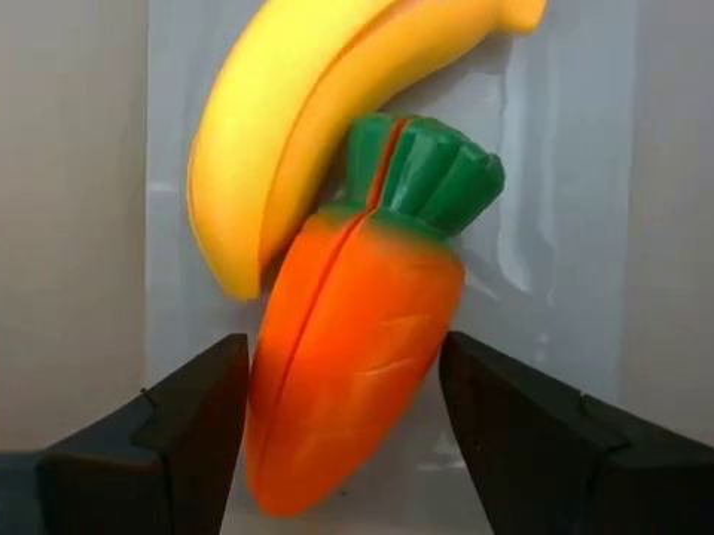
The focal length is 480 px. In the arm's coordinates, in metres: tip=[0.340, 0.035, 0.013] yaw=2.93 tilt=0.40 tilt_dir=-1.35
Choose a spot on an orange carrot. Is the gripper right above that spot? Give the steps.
Orange carrot: pixel (348, 342)
Going straight down, the gripper lands at: (343, 352)
Offset right in the image ≈ 0.003 m
Offset up in the image ≈ 0.006 m
Image right, in the arm's axes = (cos(yaw), sin(yaw)) = (cos(2.93), sin(2.93)) = (-0.978, 0.210)
Image up, in the arm's axes = (-sin(yaw), cos(yaw)) = (-0.210, -0.978)
Move = offset right × image right + offset up × image up = 0.003 × (-0.978, 0.210) + 0.006 × (-0.210, -0.978) = (-0.004, -0.005) m
Target = tip + move = (0.340, 0.035) + (-0.004, -0.005) = (0.336, 0.030) m
Distance to move = √((-0.004)² + (-0.005)²) = 0.006 m
Lined up (within 0.02 m)? 0.006 < 0.02, so yes
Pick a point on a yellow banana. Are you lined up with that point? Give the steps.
Yellow banana: pixel (281, 134)
Going straight down, the gripper lands at: (343, 352)
Offset right in the image ≈ -0.011 m
Offset up in the image ≈ 0.045 m
Image right, in the arm's axes = (cos(yaw), sin(yaw)) = (cos(2.93), sin(2.93)) = (-0.978, 0.210)
Image up, in the arm's axes = (-sin(yaw), cos(yaw)) = (-0.210, -0.978)
Move = offset right × image right + offset up × image up = -0.011 × (-0.978, 0.210) + 0.045 × (-0.210, -0.978) = (0.001, -0.046) m
Target = tip + move = (0.340, 0.035) + (0.001, -0.046) = (0.341, -0.011) m
Distance to move = √(0.001² + (-0.046)²) = 0.046 m
Lined up (within 0.02 m)? 0.046 ≥ 0.02, so no
